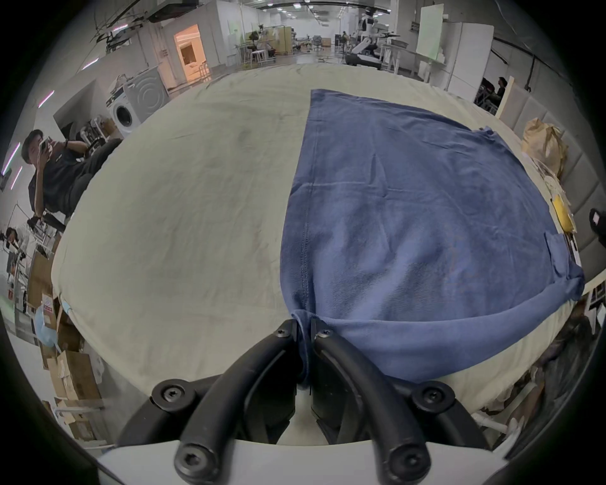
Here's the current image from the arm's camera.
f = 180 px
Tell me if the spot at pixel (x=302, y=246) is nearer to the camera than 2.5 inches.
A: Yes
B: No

B: No

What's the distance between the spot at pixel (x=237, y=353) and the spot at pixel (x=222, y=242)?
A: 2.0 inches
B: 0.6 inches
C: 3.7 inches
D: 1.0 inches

C: 3.7 inches

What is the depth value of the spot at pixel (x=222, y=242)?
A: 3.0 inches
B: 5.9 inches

B: 5.9 inches

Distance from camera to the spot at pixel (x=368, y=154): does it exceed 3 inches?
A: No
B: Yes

B: Yes

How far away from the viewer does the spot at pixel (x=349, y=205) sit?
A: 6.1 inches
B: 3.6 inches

A: 6.1 inches

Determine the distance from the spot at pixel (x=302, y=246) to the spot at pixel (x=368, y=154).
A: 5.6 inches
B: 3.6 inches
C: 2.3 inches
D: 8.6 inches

A: 5.6 inches

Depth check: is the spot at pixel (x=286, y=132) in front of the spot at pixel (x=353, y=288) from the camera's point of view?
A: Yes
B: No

B: No

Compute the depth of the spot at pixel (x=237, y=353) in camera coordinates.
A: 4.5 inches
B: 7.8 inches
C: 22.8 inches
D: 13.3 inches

A: 4.5 inches

